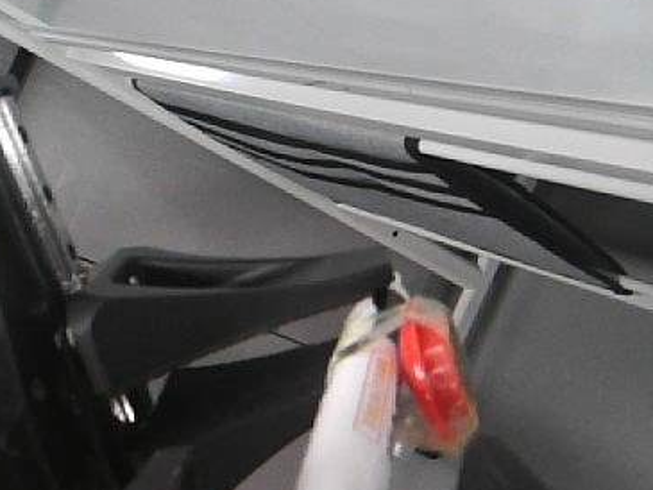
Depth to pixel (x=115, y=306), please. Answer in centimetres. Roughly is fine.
It's 19 cm away.
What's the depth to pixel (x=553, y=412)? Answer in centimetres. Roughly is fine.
About 124 cm.
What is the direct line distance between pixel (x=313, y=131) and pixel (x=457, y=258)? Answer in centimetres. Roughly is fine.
I'd say 67 cm.
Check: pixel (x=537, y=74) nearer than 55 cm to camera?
Yep.
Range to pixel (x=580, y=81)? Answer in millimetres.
It's 301 mm away.
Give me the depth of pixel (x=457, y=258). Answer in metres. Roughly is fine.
The camera is 1.27 m from pixel (x=457, y=258).
